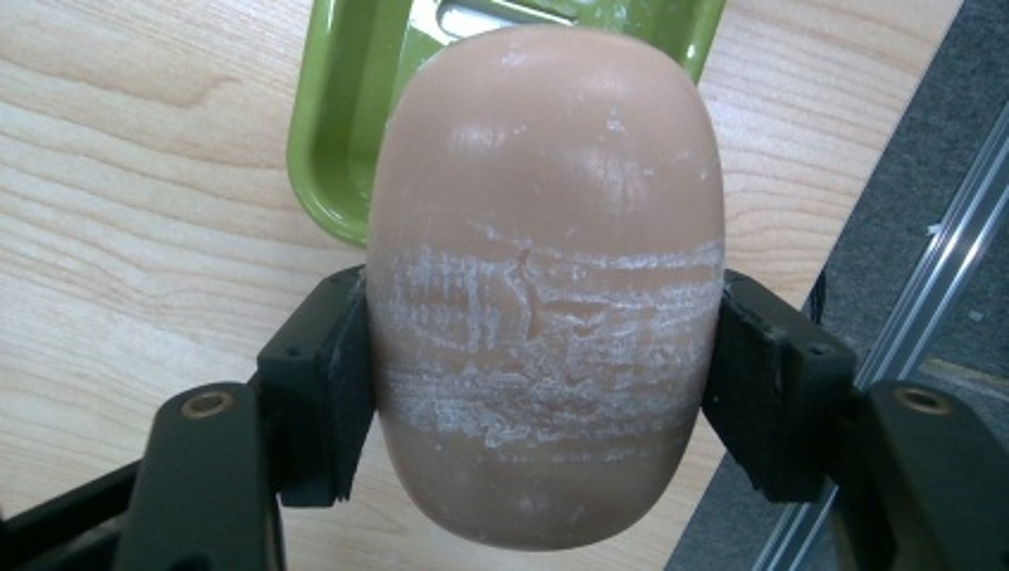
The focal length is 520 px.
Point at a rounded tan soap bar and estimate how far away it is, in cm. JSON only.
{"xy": [543, 241], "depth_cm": 6.9}
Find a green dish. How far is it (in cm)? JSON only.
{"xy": [372, 41], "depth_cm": 13.2}
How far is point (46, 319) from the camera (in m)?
0.17
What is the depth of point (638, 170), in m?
0.07
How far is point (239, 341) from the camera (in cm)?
17.1
